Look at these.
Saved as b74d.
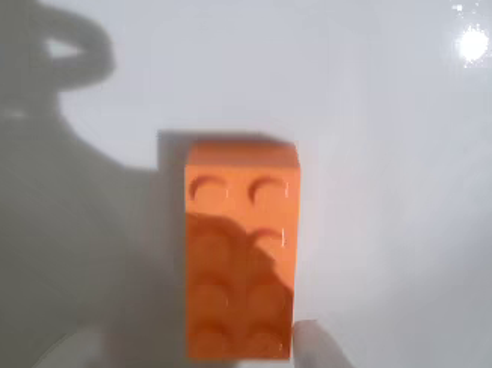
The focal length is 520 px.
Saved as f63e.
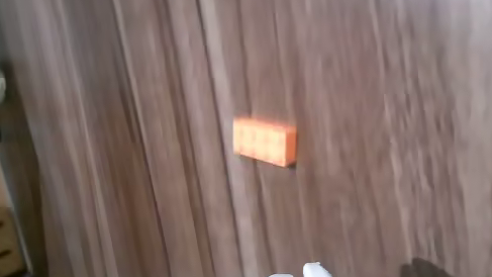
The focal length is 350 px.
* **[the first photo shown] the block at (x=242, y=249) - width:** 18mm.
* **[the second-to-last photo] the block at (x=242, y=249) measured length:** 38mm.
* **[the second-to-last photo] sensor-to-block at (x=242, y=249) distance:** 85mm.
